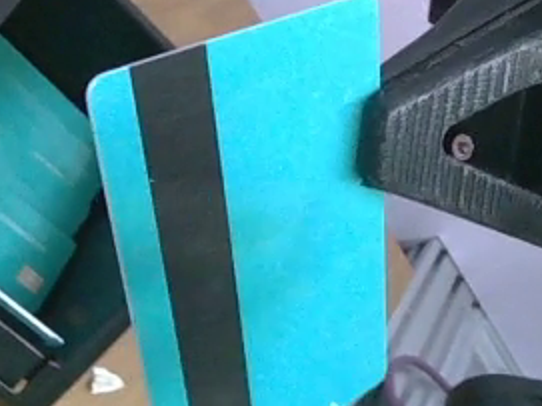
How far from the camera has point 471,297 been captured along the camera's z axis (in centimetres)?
73.6

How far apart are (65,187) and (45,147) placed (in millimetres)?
22

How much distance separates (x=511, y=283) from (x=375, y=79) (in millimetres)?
620

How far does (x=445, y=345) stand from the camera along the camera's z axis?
65.6 centimetres

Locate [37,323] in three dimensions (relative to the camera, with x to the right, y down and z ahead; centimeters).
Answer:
(-8.8, 4.5, 30.0)

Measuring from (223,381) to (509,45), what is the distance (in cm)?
8.0

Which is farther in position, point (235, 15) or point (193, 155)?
point (235, 15)

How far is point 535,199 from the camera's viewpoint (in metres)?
0.16

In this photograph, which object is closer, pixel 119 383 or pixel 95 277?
pixel 95 277

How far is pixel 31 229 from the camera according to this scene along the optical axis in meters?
0.36

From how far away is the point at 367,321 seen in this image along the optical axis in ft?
0.51

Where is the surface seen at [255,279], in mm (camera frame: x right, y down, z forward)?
(-3, 13, 134)

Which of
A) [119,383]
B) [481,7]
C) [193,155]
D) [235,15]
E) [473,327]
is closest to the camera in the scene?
[193,155]

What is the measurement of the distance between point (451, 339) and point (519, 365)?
0.381 feet

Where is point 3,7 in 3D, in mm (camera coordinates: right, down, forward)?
(-107, -79, 312)

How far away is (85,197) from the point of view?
394mm

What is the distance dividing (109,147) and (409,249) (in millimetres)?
644

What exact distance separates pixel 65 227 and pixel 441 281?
41.4 centimetres

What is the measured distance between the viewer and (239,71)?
117mm

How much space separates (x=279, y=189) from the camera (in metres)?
0.13

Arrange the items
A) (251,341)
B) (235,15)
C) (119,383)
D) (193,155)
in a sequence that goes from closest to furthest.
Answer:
(193,155) → (251,341) → (119,383) → (235,15)

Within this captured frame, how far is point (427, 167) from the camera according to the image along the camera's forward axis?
14.1cm

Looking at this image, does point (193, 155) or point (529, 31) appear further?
point (529, 31)
